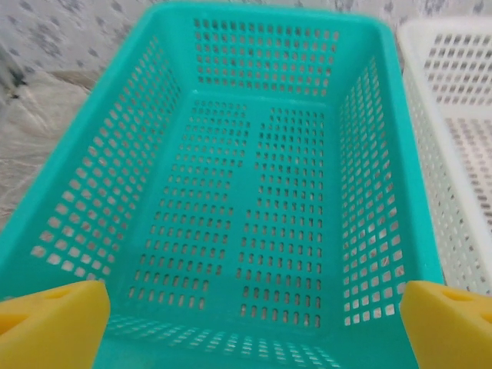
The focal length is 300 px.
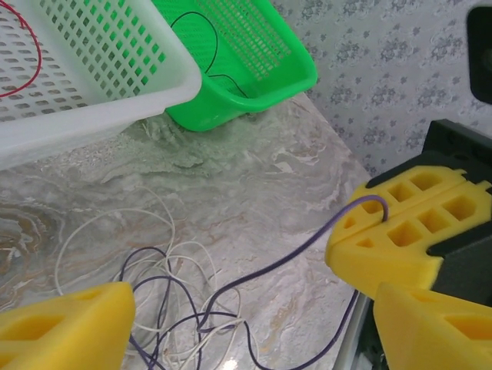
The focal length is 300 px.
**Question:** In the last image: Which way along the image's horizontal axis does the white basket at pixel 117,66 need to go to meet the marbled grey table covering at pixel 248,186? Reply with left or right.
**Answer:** right

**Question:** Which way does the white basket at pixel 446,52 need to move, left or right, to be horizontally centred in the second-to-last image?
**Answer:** left

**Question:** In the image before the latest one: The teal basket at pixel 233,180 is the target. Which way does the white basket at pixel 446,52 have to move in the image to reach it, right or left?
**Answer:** left

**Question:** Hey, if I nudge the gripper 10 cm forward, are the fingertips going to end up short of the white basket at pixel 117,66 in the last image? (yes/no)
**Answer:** yes

